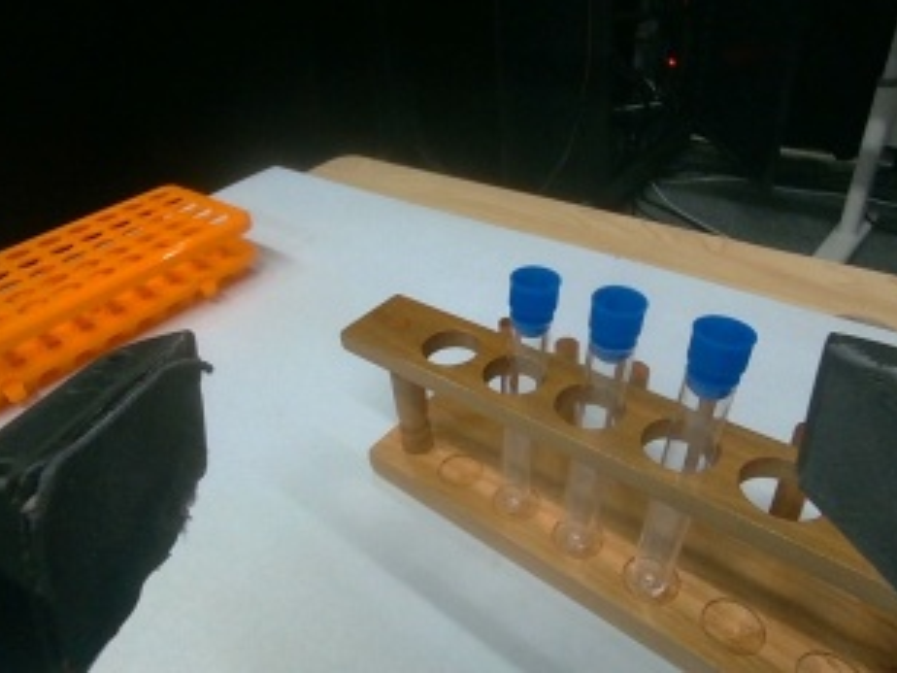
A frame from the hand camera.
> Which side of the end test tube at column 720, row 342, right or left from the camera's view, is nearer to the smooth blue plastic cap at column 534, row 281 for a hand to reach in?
left
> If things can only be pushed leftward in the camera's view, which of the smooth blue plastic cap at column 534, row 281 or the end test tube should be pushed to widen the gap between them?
the smooth blue plastic cap
